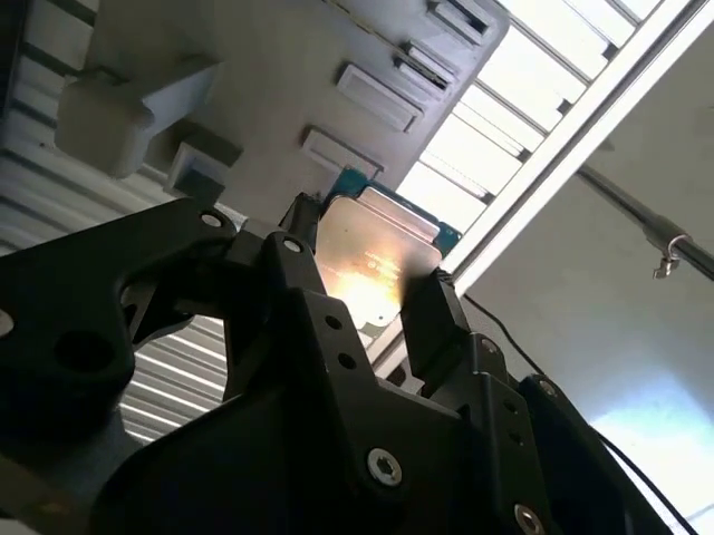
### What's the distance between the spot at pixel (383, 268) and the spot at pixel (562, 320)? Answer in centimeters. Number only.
150.2

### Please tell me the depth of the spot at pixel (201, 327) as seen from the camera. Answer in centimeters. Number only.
40.4

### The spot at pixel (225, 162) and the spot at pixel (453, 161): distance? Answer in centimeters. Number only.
15.9

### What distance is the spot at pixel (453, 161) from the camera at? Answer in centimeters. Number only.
32.1

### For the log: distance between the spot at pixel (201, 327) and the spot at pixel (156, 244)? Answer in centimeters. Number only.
33.7

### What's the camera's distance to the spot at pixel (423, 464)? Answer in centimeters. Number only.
7.2

